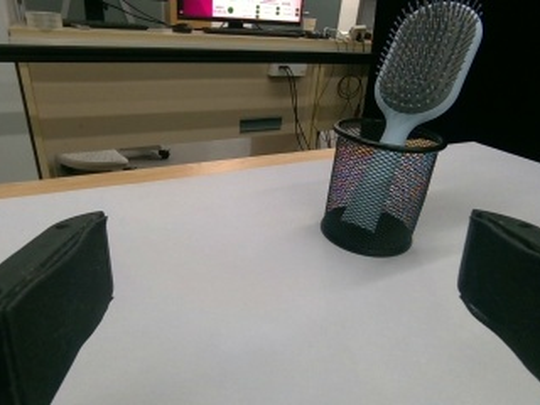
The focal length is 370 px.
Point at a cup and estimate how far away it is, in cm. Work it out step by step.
Location: (382, 172)
Opposite edges: (331, 180), (424, 197)
Apparent span = √((424 - 331)² + (197 - 180)²) = 95 px
Real span ≈ 7.5 cm
Distance from the camera = focal length · real span / apparent span = 370 · 7.5 / 95 = 29.2 cm
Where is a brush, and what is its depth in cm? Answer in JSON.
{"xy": [437, 34], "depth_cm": 30.7}
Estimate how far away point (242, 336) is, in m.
0.22
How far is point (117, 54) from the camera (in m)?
0.99
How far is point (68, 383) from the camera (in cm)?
18.8
